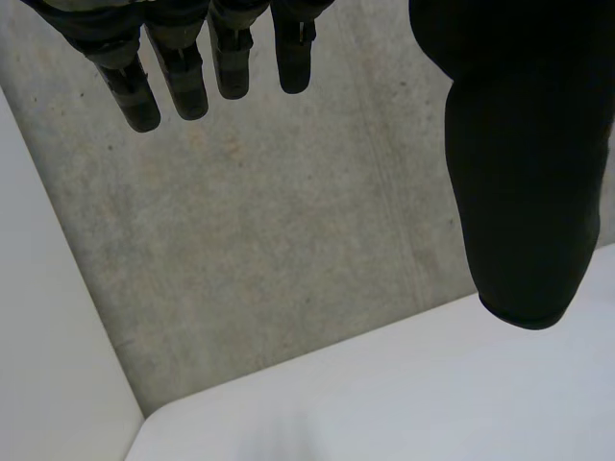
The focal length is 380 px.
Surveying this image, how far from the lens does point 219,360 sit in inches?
27.83

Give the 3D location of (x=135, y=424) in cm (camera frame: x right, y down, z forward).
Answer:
(-30.1, 33.3, 65.4)

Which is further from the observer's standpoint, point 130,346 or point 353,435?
point 130,346

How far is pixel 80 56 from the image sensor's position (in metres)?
0.609

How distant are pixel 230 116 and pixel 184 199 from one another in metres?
0.163

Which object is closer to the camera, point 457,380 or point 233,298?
point 457,380

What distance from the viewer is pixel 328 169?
0.679 meters

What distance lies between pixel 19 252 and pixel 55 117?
238 mm

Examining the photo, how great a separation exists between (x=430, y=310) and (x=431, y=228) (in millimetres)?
162

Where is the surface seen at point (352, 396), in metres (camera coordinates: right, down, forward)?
(0.065, 0.241, 0.558)

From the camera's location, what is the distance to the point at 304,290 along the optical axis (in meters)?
0.706

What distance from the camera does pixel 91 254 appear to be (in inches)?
25.75

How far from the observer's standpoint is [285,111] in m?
0.655

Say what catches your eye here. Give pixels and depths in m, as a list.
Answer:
- wall [251,241]: 0.681 m

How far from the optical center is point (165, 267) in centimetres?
67.1

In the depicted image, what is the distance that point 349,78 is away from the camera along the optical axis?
661 mm

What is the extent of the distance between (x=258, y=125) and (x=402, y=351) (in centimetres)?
45.8
